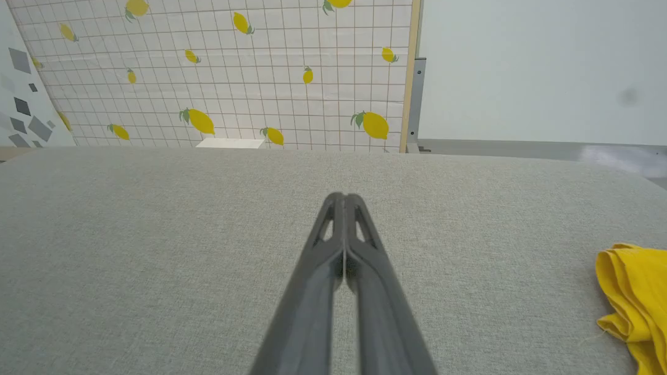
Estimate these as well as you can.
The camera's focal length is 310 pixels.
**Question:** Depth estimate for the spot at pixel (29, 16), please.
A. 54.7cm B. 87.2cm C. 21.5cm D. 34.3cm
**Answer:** B. 87.2cm

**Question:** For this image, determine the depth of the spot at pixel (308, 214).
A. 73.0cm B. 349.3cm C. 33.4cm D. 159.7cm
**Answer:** C. 33.4cm

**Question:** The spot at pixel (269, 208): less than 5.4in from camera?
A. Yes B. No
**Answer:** B. No

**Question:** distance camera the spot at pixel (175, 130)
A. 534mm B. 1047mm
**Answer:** B. 1047mm

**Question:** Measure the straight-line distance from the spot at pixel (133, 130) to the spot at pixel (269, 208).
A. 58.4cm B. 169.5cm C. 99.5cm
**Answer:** C. 99.5cm

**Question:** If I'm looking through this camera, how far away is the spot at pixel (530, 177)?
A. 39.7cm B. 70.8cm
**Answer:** A. 39.7cm

